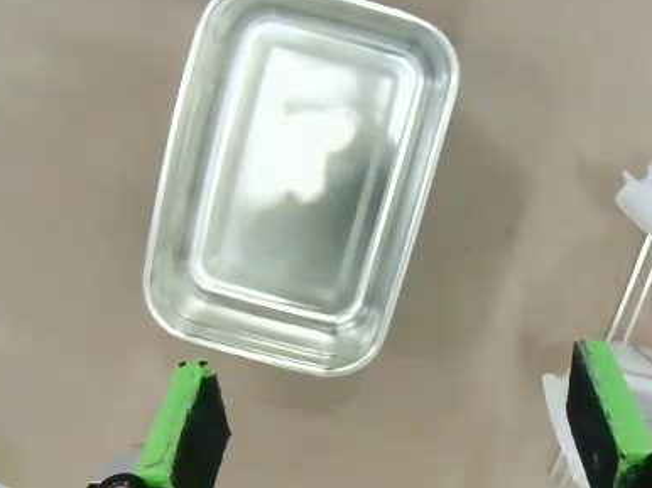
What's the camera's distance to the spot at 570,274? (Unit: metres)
0.354 metres
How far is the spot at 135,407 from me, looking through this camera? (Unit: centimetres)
38.1 centimetres
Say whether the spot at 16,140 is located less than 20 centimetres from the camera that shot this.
Nope
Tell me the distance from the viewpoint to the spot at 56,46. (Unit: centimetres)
34.5 centimetres
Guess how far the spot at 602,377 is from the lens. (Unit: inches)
4.5 inches
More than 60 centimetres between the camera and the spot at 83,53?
Nope
